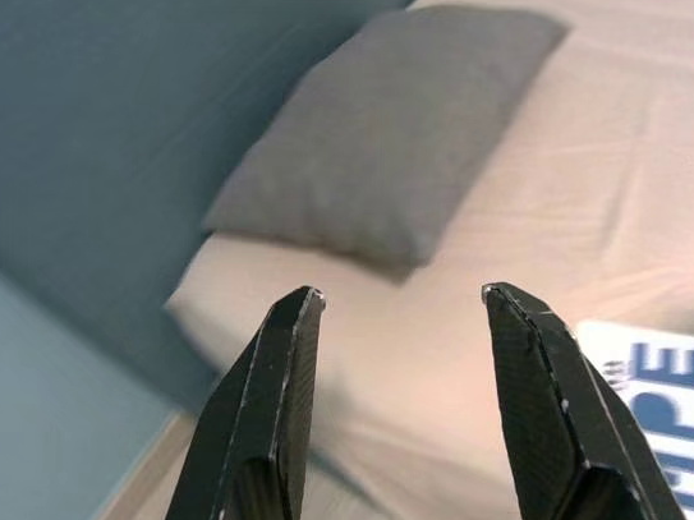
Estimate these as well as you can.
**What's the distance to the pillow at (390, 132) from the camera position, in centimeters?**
46.3 cm

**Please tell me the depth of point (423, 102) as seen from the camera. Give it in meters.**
0.479 m

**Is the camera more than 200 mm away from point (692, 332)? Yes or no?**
Yes

